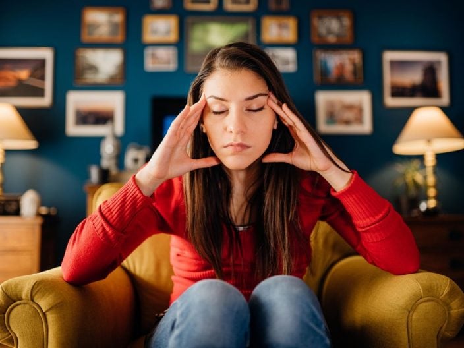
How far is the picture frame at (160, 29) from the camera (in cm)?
316.4
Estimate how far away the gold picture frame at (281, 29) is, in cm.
320.1
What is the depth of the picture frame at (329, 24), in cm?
322.5
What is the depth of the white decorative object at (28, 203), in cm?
249.4
